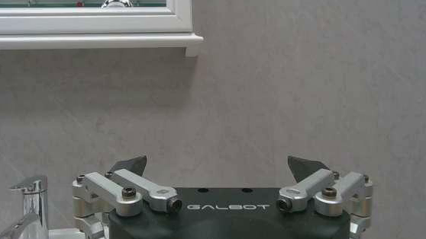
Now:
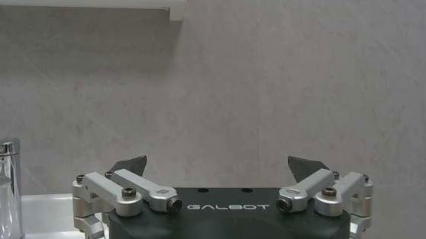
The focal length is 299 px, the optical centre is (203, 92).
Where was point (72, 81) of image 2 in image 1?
[95, 117]
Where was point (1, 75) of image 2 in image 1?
[29, 114]
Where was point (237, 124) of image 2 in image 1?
[253, 154]
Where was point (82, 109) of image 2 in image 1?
[104, 144]
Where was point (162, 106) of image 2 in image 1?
[180, 139]
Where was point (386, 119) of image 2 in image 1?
[401, 145]
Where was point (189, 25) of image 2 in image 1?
[204, 60]
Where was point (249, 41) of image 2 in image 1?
[262, 73]
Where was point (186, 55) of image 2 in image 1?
[202, 89]
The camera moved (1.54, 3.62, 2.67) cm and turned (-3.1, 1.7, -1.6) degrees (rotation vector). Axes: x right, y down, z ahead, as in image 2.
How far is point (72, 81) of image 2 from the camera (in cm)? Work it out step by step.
Same point in image 1: (95, 117)
Lens distortion: small
Corrected for the turn = (95, 117) rotated by (3.1, -1.7, 1.6) degrees = (85, 98)
Disparity in y = 98 - 81 = 17 px
Pixels from centre = 98 - 92 = 6 px
Depth = (focal length * move down - pixels from centre * move ahead) / disparity = (299 * 3.62 - 6 * 2.67) / 17 = (1082.38 - 16.02) / 17 = 1066.36 / 17 = 62.7 cm
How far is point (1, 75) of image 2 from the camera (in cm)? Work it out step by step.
Same point in image 1: (29, 114)
Lens distortion: small
Corrected for the turn = (29, 114) rotated by (3.1, -1.7, 1.6) degrees = (17, 93)
Disparity in y = 93 - 75 = 18 px
Pixels from centre = 93 - 92 = 1 px
Depth = (focal length * move down - pixels from centre * move ahead) / disparity = (299 * 3.62 - 1 * 2.67) / 18 = (1082.38 - 2.67) / 18 = 1079.71 / 18 = 60.0 cm
